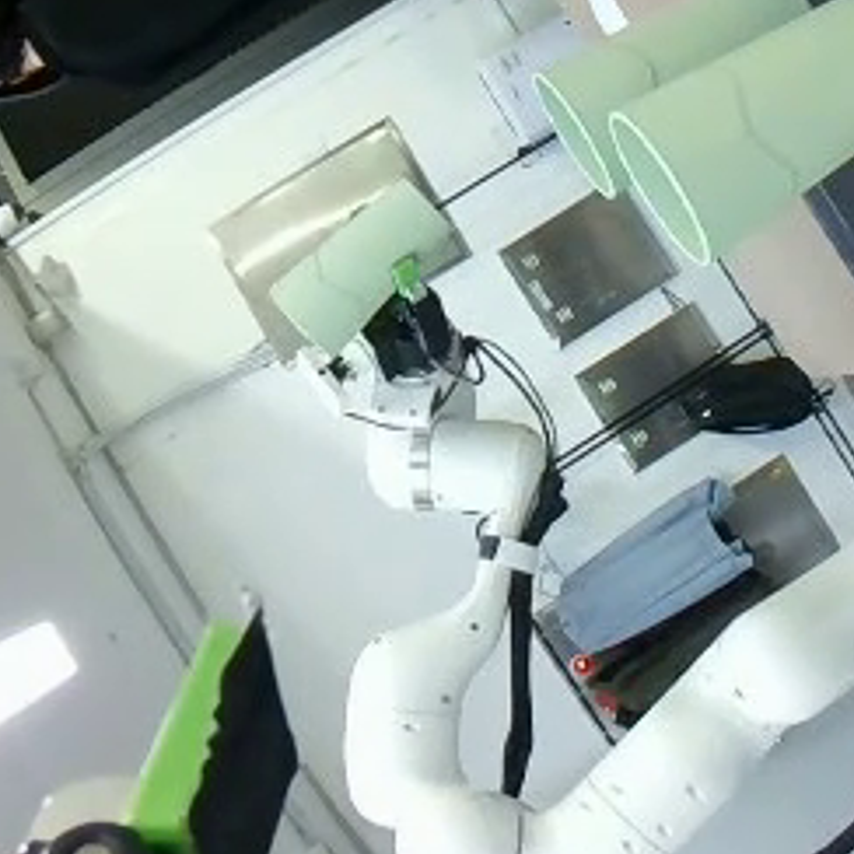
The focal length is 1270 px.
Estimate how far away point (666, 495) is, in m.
4.392
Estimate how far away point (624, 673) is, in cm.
419.3
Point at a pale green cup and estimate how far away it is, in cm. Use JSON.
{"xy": [740, 134], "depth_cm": 56.8}
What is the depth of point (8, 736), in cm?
259.9
